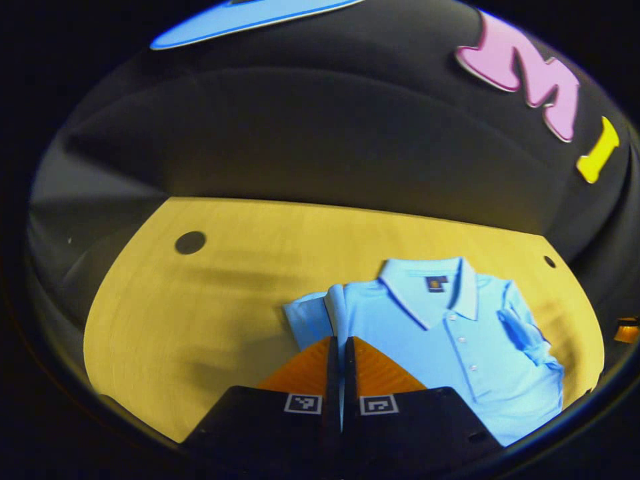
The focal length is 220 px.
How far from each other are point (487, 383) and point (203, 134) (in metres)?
0.529

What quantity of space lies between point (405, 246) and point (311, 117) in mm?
270

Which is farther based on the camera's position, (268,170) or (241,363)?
(268,170)

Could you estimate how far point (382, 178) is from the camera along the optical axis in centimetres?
32.2

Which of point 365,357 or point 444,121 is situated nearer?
point 365,357

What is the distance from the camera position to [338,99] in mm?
199

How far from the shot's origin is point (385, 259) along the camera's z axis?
31.7 cm

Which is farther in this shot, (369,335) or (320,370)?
(369,335)

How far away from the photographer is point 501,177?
0.271 m

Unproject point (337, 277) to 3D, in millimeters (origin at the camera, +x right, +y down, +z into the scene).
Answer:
(22, 56, 283)

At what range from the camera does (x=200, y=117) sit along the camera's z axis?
0.213 m

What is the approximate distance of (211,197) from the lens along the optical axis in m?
0.409

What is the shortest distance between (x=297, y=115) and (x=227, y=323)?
11.31 inches

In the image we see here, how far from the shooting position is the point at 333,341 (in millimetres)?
124

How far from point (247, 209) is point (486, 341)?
1.517 feet

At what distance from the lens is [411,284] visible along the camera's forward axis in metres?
0.271

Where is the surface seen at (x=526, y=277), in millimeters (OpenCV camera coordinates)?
(439, 90, 295)

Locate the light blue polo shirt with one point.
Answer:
[452, 339]

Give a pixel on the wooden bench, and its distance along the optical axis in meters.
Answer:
(197, 313), 0.215 meters
